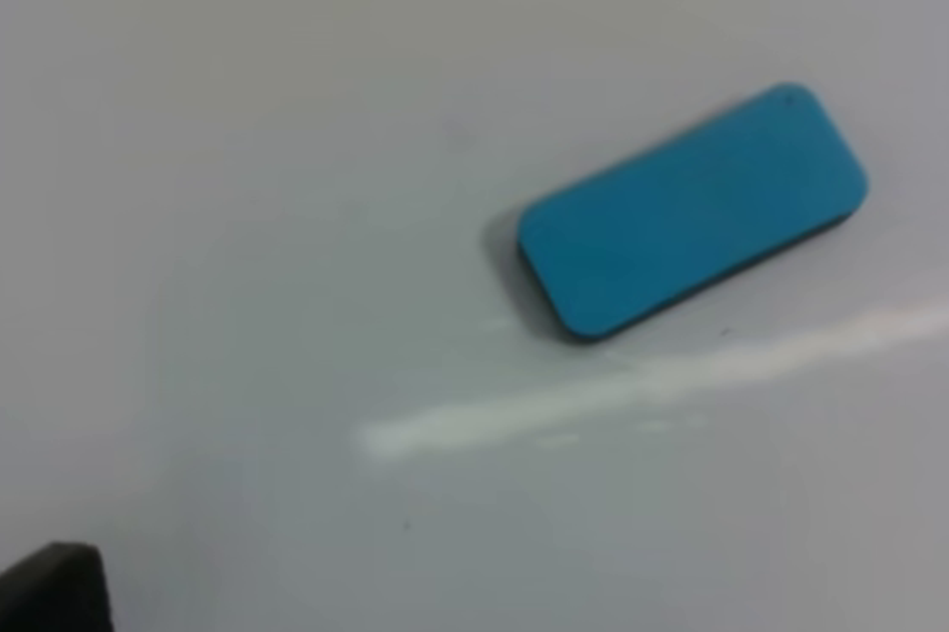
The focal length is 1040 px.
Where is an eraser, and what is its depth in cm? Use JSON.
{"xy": [692, 209], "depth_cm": 34.4}
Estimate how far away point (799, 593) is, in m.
0.323
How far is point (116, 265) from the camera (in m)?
0.360
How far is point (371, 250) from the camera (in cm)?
35.6
